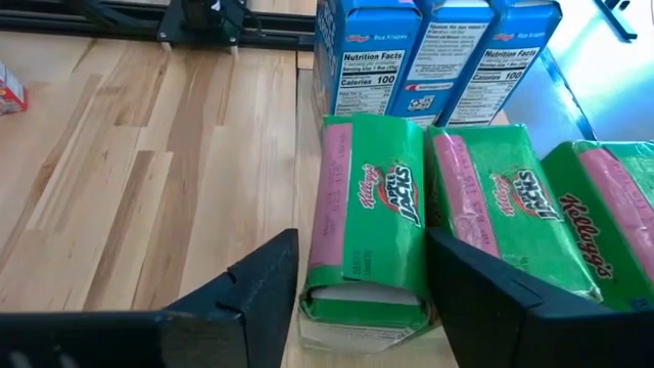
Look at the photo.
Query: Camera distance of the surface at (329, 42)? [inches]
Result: Somewhere near 8.2 in.
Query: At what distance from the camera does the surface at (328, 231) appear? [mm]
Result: It's roughly 99 mm from the lens.
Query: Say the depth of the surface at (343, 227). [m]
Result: 0.097 m.
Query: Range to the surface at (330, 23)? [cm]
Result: Around 19.8 cm.
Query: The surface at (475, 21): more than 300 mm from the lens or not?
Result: no
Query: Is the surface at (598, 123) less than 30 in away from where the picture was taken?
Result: no
